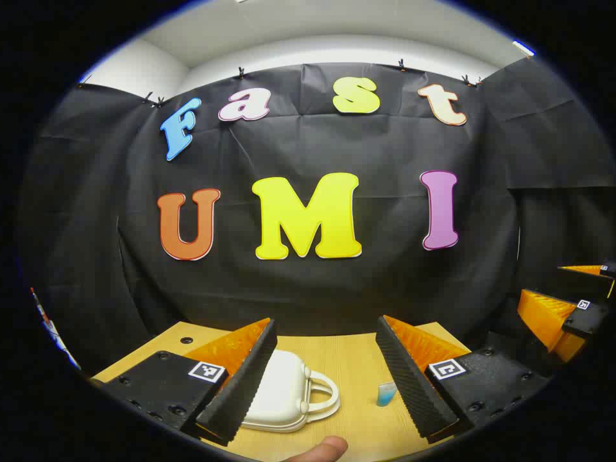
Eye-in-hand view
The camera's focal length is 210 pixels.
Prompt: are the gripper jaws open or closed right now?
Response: The gripper jaws are open.

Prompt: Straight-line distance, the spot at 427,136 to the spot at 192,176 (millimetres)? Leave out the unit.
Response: 893

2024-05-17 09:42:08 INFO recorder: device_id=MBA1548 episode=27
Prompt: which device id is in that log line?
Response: MBA1548

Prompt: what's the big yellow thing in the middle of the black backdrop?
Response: It's a yellow cutout of the letter M.

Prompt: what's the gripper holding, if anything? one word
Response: Nothing

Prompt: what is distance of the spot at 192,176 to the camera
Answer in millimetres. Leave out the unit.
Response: 678

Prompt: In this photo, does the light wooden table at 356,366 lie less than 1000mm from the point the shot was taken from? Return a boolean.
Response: True

